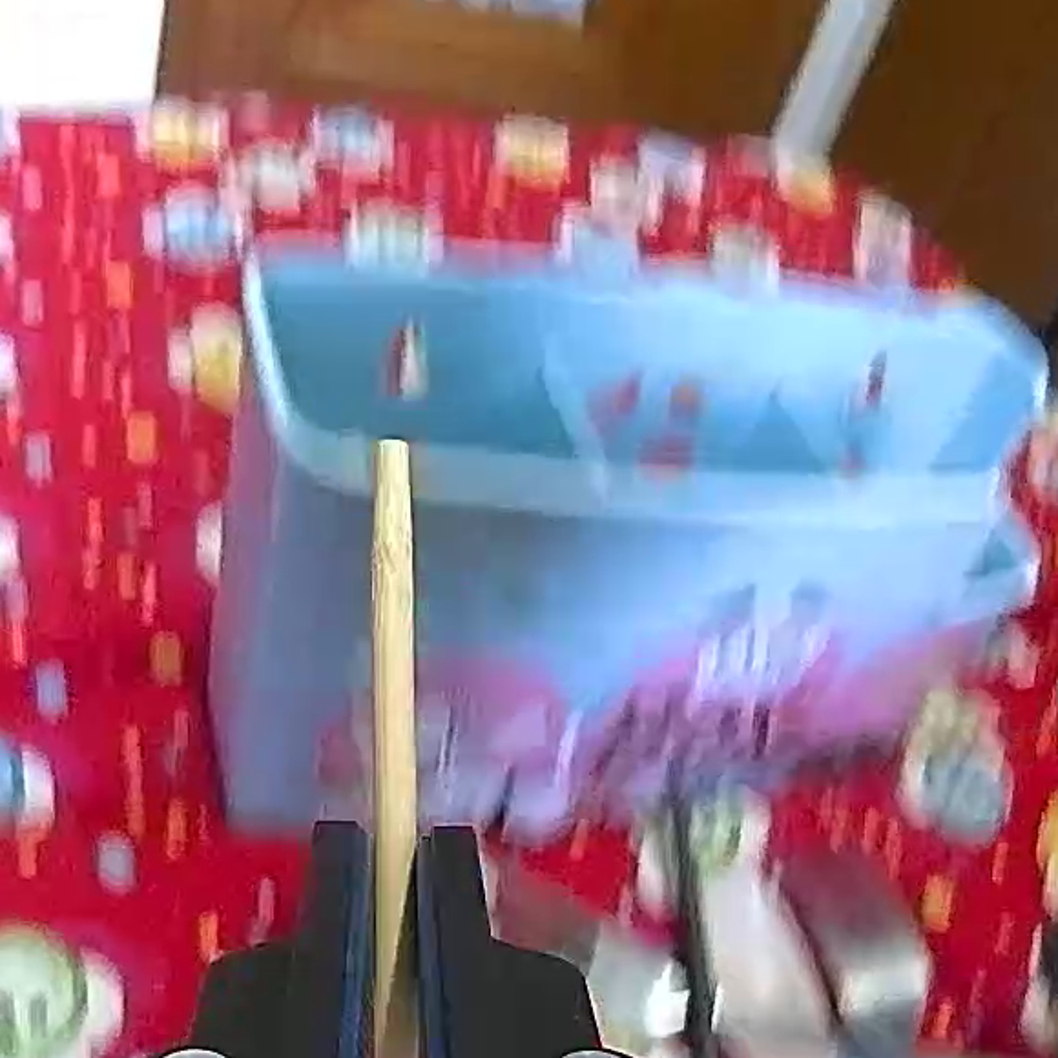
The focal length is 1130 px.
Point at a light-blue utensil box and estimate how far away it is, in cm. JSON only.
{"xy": [717, 529], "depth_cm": 19.0}
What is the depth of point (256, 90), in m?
1.439
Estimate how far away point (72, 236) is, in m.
0.373
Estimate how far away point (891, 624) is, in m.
0.232
